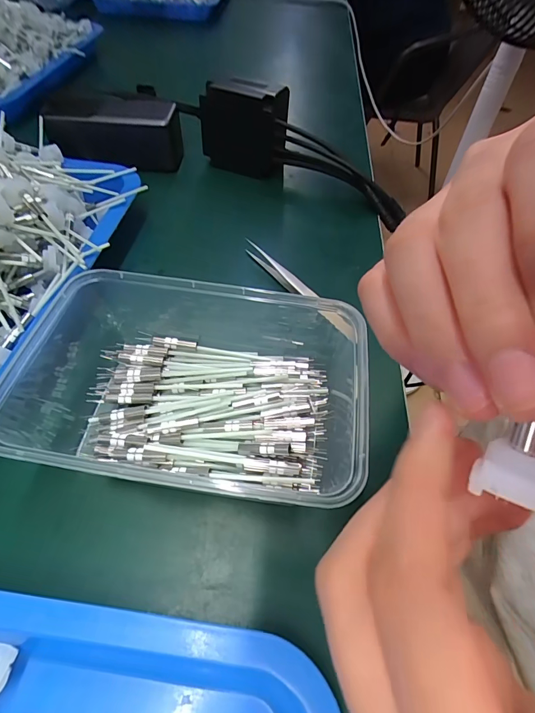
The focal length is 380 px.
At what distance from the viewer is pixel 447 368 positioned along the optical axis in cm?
8.7

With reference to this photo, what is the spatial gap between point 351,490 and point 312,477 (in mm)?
40

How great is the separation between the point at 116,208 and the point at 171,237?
5.2 centimetres

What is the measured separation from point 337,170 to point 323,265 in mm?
115

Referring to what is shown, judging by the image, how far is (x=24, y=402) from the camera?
0.241 metres

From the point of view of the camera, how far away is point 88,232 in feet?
1.012

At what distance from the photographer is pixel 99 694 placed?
6.13 inches

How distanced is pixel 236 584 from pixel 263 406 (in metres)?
0.091

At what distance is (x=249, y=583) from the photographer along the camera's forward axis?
0.184 meters

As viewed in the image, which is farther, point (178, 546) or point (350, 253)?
point (350, 253)

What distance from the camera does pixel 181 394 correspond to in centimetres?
23.0

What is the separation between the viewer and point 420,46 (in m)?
1.317

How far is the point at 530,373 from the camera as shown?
0.070 metres

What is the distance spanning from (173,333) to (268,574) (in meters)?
0.149

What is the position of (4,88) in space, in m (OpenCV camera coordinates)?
(-0.311, -0.317, 0.447)

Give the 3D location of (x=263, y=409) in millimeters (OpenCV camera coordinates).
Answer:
(-2, 31, 218)

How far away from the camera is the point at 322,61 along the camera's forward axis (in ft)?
1.761

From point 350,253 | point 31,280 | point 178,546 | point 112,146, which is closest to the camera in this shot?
point 178,546

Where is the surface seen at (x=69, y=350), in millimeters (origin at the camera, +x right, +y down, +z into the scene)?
(-130, -4, 248)

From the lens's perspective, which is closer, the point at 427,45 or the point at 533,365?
the point at 533,365

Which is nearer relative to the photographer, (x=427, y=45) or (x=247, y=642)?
(x=247, y=642)

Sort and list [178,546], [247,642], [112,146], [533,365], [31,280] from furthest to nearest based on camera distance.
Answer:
[112,146] → [31,280] → [178,546] → [247,642] → [533,365]

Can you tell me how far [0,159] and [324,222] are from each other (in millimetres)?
270
